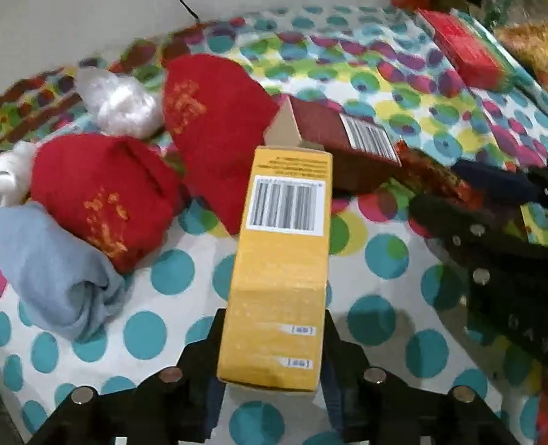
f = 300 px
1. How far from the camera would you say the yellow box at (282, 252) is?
~0.095 metres
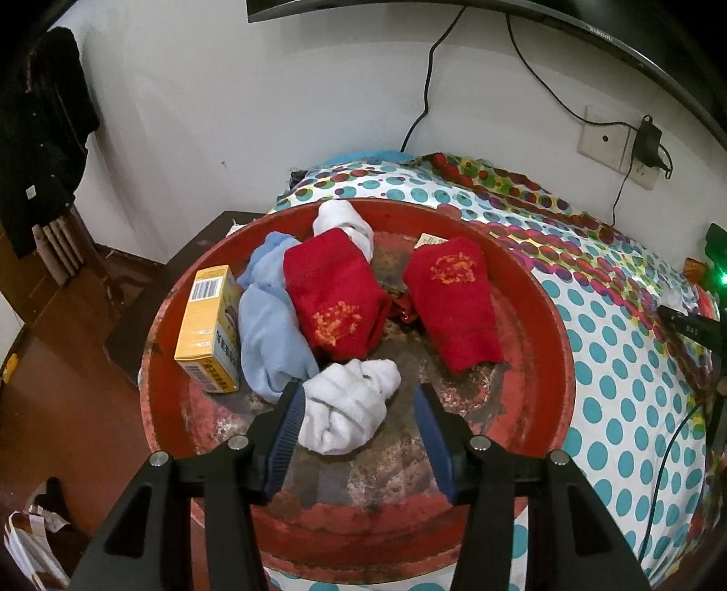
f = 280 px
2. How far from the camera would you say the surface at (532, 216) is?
~0.343 metres
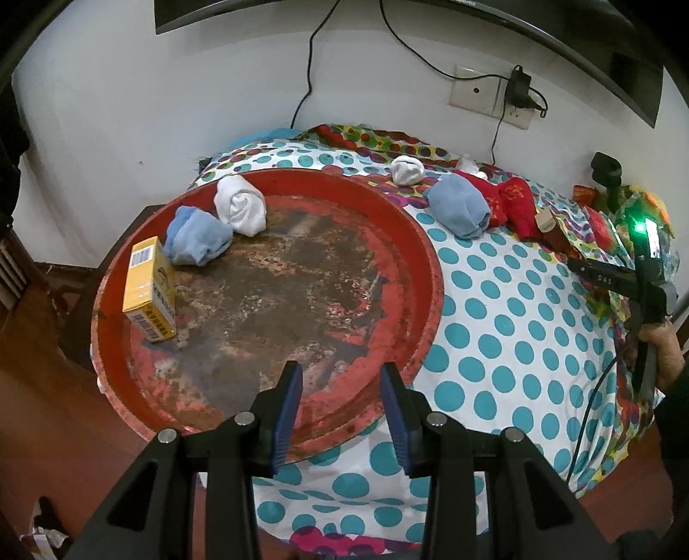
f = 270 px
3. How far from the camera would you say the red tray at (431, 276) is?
~0.201 metres
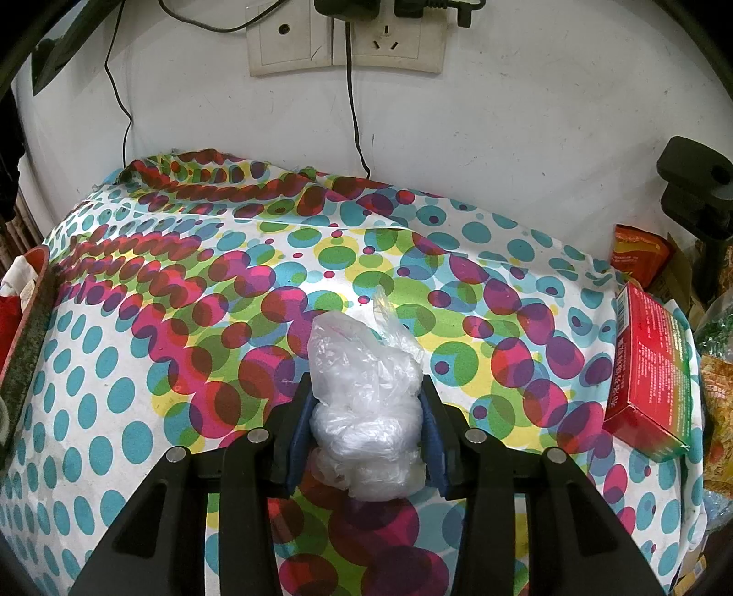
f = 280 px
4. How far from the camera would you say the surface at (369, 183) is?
~0.234 metres
